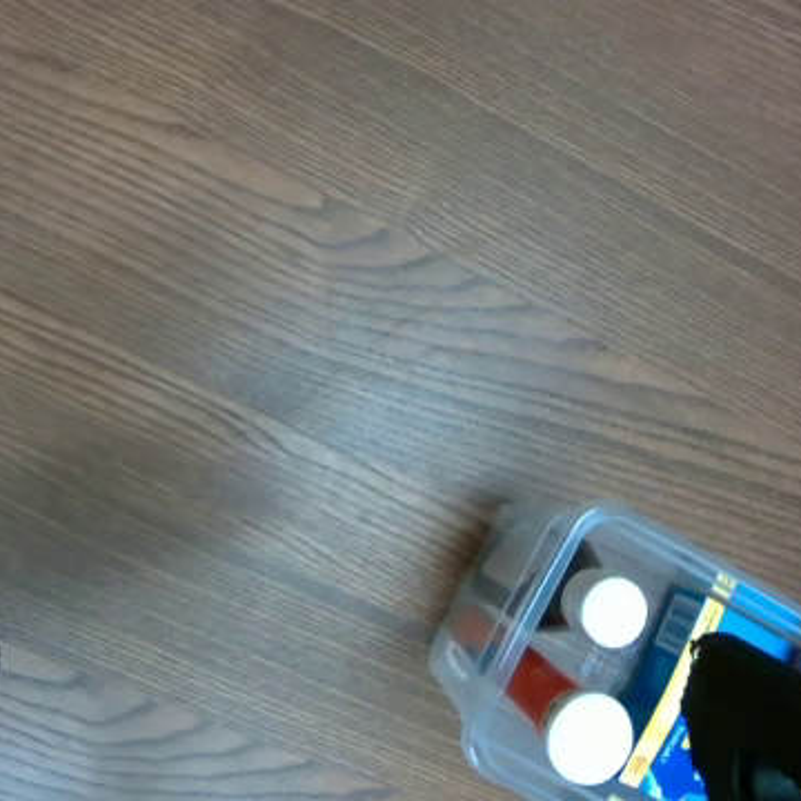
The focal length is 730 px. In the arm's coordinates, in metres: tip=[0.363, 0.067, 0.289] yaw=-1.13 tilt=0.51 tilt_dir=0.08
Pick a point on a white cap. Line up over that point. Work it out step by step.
White cap: pixel (590, 724)
Where the gripper would land: (231, 473)
Gap right in the picture ≈ 0.130 m
Gap up in the picture ≈ -0.086 m
Picture right, in the arm's axes = (cos(yaw), sin(yaw)) = (cos(-1.13), sin(-1.13)) = (0.427, -0.904)
Picture up, in the arm's axes = (-sin(yaw), cos(yaw)) = (0.904, 0.427)
Move = gap right × picture right + gap up × picture up = 0.130 × (0.427, -0.904) + (-0.086) × (0.904, 0.427) = (-0.022, -0.154) m
Goal = tip + move = (0.363, 0.067) + (-0.022, -0.154) = (0.341, -0.087) m
Distance to move = √((-0.022)² + (-0.154)²) = 0.156 m
Lined up to begin with (within 0.02 m)? 0.156 ≥ 0.02, so no
